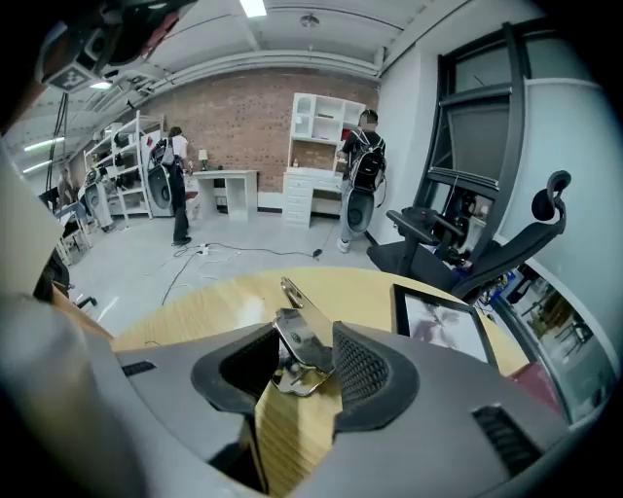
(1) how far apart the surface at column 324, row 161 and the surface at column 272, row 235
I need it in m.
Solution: 1.497 m.
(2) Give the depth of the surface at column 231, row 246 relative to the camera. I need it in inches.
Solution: 60.5 in.
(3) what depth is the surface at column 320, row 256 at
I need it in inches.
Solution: 62.8 in.
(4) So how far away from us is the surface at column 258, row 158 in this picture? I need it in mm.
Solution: 2140 mm.
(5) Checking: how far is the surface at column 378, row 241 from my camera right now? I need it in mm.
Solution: 1780 mm.
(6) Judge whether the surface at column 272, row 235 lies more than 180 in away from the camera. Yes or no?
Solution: No.
